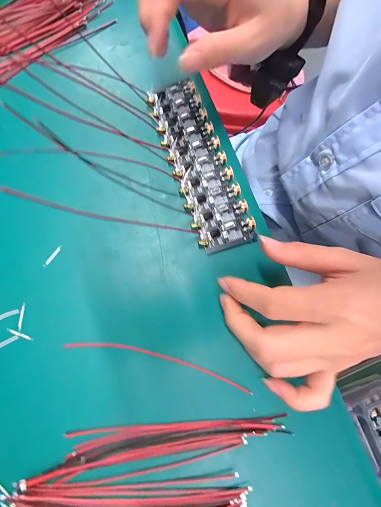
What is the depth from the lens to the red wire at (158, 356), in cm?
17.7
